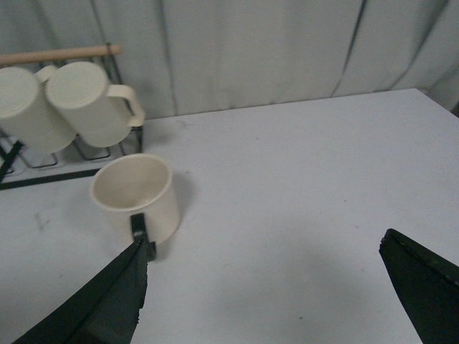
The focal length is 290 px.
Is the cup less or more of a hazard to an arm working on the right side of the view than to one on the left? less
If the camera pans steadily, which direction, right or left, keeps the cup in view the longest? left
